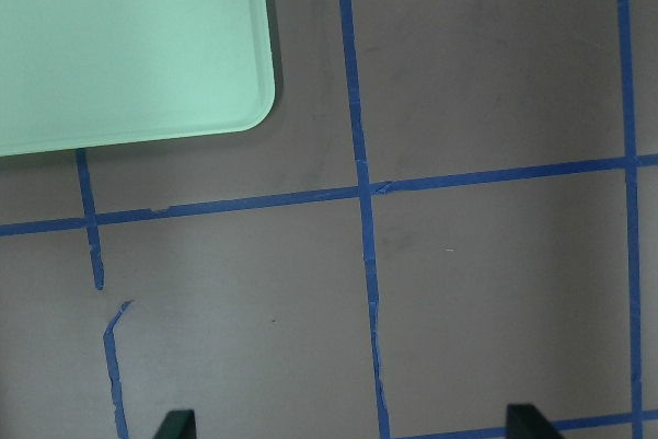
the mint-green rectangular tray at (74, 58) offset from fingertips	214 mm to the left / 179 mm up / 287 mm forward
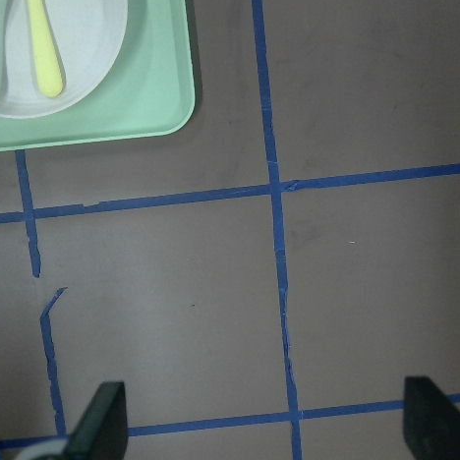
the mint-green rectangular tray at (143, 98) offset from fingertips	95 mm to the left / 149 mm up / 291 mm forward
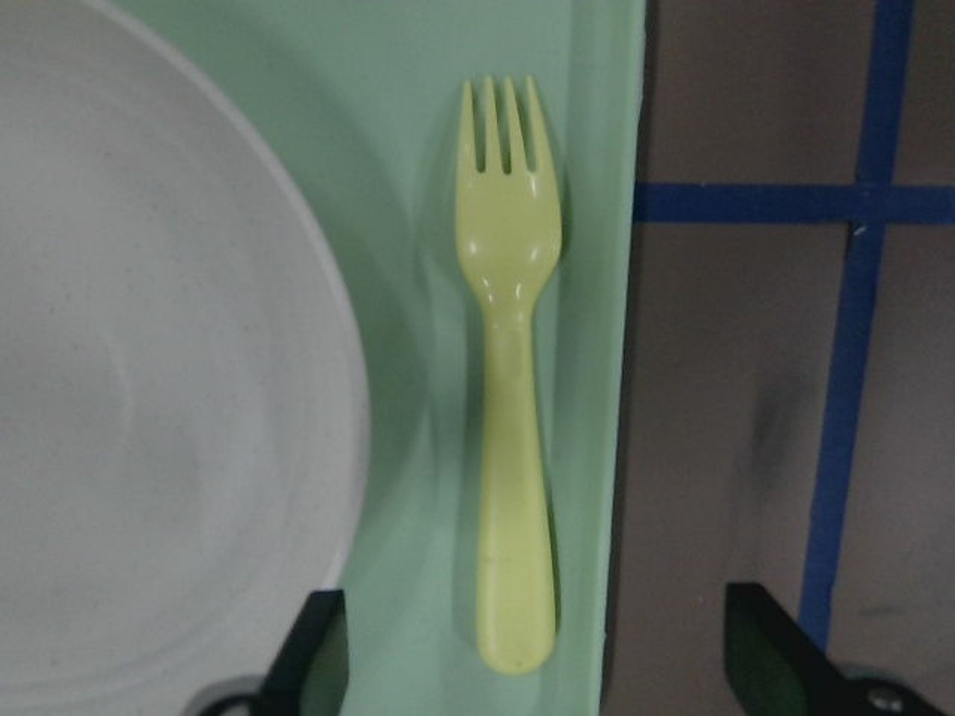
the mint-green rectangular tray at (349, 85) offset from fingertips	44 mm to the left / 123 mm up / 20 mm forward
